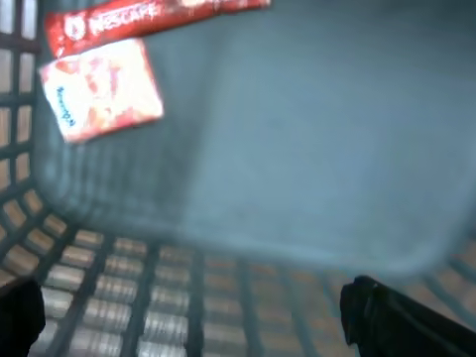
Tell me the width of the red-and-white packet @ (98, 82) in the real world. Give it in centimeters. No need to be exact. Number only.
7
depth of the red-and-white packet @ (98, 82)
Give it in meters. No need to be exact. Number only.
0.22
